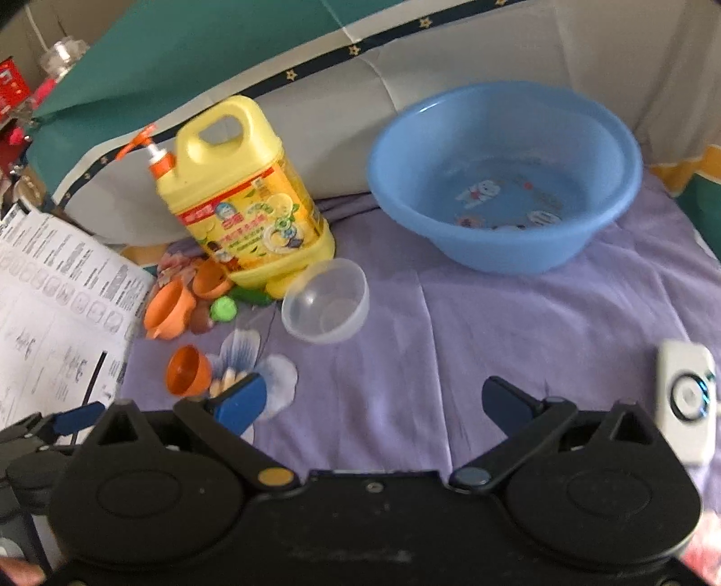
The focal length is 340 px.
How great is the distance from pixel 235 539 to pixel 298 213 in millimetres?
342

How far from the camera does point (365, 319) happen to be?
1.112ft

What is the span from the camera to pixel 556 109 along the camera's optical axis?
30.3cm

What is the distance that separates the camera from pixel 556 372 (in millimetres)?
237

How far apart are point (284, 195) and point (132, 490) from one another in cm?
32.3

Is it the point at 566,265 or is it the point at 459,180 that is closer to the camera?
the point at 566,265

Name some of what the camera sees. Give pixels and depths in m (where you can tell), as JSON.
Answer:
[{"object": "large blue basin", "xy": [505, 176], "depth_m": 0.380}, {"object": "clear bowl", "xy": [325, 301]}, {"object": "small orange bowl", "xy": [187, 370], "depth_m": 0.363}]

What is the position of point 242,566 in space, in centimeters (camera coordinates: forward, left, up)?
(3.3, 1.8, -3.8)

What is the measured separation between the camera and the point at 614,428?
0.062 m

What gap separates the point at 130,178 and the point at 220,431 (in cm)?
56.4

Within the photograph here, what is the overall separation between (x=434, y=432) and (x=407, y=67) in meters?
0.406

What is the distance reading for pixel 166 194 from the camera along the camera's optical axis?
1.001 ft

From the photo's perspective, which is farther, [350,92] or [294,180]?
[350,92]

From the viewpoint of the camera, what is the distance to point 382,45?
313mm

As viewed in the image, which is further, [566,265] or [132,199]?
[132,199]

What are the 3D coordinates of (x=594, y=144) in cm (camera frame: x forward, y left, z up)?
(27.2, -23.6, 16.5)

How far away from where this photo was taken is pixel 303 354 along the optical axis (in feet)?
1.120

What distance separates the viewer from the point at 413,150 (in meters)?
0.367
